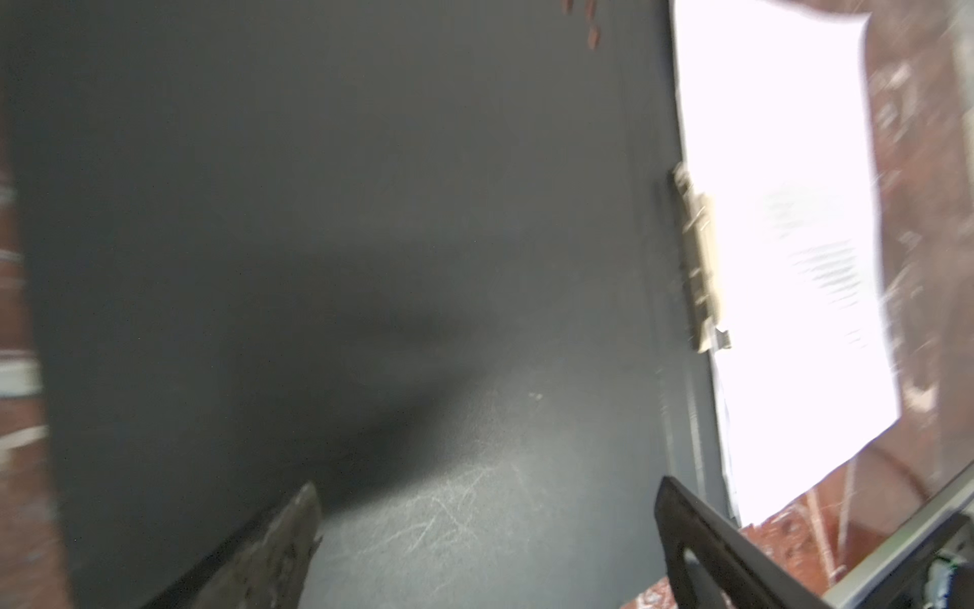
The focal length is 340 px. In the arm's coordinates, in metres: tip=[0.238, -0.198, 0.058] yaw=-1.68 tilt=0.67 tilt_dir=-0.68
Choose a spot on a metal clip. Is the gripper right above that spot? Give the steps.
Metal clip: at (698, 264)
Spot straight below the gripper: (436, 450)
Gap right in the picture: about 0.142 m
Gap up in the picture: about 0.078 m
Picture right, in the arm's axes = (cos(yaw), sin(yaw)) = (cos(-1.68), sin(-1.68)) = (-0.109, -0.994)
Picture up, in the arm's axes = (-sin(yaw), cos(yaw)) = (0.994, -0.109)
Move = gap right * picture right + gap up * picture up = 0.142 * (-0.109, -0.994) + 0.078 * (0.994, -0.109) = (0.062, -0.150) m
Target = tip + move = (0.238, -0.198) + (0.062, -0.150) = (0.300, -0.348) m
Length of the move = sqrt(0.062^2 + (-0.150)^2) = 0.162 m
Lined up (within 0.02 m)? 0.162 >= 0.02, so no
